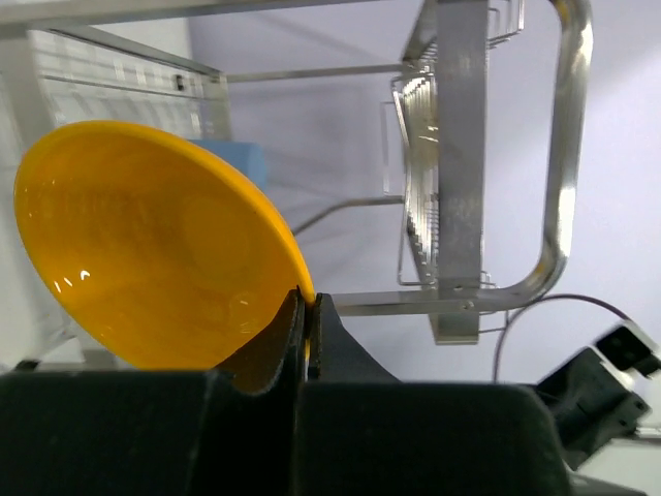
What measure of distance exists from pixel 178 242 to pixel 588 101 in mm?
771

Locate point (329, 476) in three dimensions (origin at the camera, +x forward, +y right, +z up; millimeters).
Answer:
(29, 0, -16)

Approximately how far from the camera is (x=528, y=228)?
756mm

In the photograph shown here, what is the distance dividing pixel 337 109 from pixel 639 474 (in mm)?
1101

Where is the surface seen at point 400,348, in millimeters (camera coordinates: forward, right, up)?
(838, 148, -203)

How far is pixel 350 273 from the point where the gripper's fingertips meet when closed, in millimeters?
655

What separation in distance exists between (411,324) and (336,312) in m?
0.733

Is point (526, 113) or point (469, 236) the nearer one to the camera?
point (469, 236)

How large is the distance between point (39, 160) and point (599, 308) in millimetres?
947

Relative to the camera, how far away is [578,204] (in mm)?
749

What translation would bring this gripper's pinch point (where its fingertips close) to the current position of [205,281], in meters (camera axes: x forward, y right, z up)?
(0.040, -0.052, 0.003)

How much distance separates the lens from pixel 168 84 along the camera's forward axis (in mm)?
602

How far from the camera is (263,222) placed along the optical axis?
12.8 cm

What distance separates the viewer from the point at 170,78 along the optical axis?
60.6 centimetres

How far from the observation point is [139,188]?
0.166 metres

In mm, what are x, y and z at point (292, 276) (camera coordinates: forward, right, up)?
(151, -13, -10)

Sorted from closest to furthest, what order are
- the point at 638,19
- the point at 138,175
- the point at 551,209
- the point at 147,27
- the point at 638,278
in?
the point at 138,175, the point at 551,209, the point at 147,27, the point at 638,19, the point at 638,278

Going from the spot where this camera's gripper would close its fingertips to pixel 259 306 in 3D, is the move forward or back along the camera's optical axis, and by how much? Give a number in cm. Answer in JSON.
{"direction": "forward", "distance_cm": 2.7}

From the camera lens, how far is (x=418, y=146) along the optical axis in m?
0.509

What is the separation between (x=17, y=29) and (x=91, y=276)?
20.1 centimetres

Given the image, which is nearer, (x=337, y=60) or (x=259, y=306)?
(x=259, y=306)

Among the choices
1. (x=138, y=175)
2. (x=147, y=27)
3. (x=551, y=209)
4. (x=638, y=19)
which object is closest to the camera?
(x=138, y=175)

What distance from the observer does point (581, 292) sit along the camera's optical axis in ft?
2.633

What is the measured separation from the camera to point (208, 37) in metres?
0.691

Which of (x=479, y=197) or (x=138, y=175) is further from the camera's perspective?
(x=479, y=197)

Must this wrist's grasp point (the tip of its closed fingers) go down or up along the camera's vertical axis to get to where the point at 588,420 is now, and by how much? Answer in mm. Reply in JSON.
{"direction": "down", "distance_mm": 149}

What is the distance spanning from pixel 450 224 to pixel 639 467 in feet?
3.555
